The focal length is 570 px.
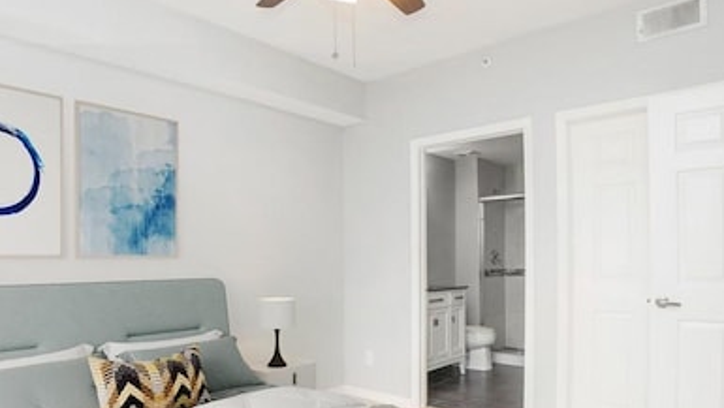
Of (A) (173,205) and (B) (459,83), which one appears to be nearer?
(A) (173,205)

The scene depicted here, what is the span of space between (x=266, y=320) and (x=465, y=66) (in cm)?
240

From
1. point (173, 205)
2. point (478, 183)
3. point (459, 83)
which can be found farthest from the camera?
point (478, 183)

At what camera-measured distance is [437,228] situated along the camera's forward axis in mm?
6399

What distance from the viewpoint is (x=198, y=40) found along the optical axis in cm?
362

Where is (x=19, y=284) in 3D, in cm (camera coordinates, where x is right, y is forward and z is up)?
(-186, 290, -44)

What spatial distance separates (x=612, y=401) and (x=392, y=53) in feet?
9.30

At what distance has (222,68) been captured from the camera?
12.3ft

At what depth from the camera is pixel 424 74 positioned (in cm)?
465

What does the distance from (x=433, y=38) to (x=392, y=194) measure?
1312 mm

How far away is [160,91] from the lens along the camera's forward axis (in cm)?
373

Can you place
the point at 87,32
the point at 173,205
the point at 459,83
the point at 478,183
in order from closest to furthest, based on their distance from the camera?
the point at 87,32 < the point at 173,205 < the point at 459,83 < the point at 478,183

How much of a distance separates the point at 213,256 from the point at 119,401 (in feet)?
5.51

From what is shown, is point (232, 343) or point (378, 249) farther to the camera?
point (378, 249)

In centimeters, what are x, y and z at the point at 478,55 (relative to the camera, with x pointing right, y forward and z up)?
(84, 435, 109)

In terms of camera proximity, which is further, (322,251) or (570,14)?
(322,251)

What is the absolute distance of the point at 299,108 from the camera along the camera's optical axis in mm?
4517

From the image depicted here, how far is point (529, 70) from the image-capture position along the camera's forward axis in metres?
4.09

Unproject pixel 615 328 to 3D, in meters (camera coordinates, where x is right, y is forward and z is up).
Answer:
(1.63, 3.77, -0.81)

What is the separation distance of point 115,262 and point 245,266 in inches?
40.2

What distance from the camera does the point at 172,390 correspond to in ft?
8.20

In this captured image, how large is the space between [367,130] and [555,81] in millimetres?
1631

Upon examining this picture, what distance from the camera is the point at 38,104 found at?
3057 millimetres
